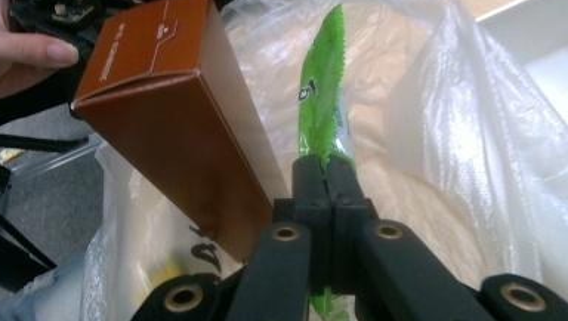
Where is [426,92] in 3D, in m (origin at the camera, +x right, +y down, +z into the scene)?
(0.065, -0.031, 0.146)

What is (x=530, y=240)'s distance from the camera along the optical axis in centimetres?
12.4

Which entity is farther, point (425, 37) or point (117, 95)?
point (425, 37)

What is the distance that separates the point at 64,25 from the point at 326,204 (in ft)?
0.853

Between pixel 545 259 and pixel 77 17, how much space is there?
0.324 metres

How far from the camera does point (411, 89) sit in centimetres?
15.3

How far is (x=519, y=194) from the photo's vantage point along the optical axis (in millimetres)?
128

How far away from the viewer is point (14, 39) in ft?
0.745

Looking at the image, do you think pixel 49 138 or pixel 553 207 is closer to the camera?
pixel 553 207

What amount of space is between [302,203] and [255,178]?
3.17 inches

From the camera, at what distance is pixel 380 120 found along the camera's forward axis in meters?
0.290

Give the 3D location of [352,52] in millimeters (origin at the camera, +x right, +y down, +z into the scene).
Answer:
(44, -69, 204)

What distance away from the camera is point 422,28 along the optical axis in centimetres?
16.1

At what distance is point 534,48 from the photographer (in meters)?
0.292

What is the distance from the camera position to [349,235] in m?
0.080

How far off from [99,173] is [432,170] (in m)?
1.374

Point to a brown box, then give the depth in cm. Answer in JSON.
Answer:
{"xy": [169, 114], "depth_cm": 11.8}

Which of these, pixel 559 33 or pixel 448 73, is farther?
pixel 559 33

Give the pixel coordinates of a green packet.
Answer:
(324, 92)
